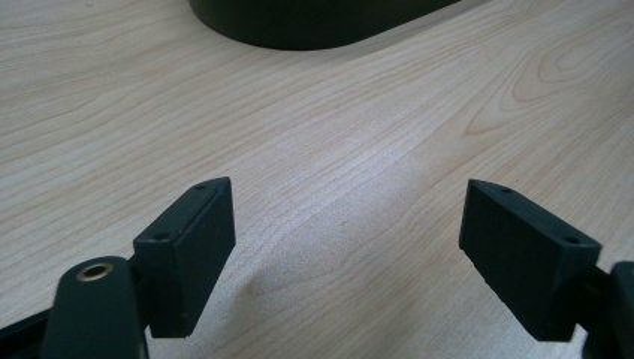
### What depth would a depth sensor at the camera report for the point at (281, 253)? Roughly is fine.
Approximately 12 centimetres

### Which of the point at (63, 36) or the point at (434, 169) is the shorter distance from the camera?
The point at (434, 169)

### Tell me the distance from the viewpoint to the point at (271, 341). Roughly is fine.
Approximately 10 centimetres

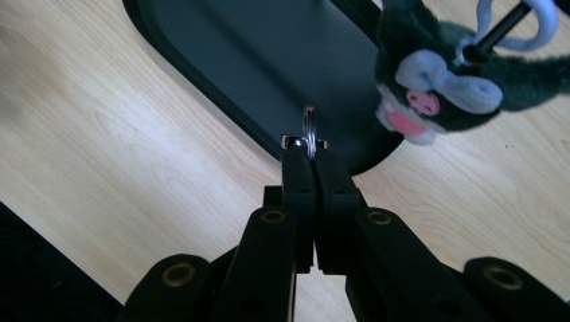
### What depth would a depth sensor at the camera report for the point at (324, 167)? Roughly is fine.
Approximately 10 centimetres

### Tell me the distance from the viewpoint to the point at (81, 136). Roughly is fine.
Approximately 29 centimetres

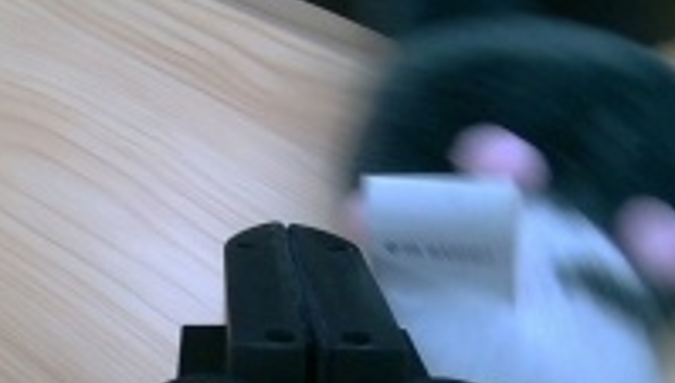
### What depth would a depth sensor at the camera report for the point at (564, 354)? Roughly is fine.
Approximately 10 centimetres

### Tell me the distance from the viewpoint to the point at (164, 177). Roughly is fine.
Approximately 17 centimetres

